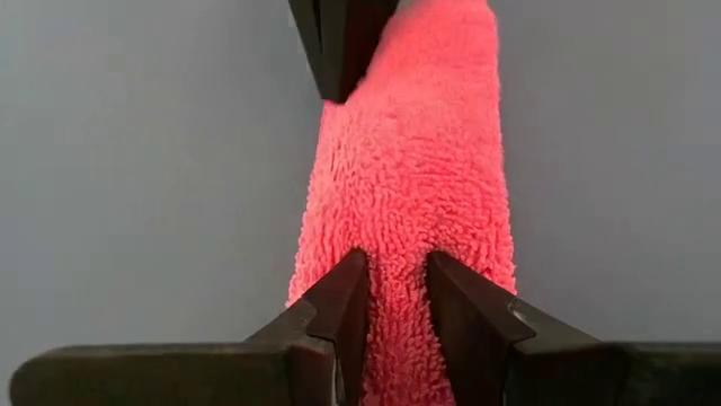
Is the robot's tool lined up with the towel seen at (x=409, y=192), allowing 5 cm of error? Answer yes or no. Yes
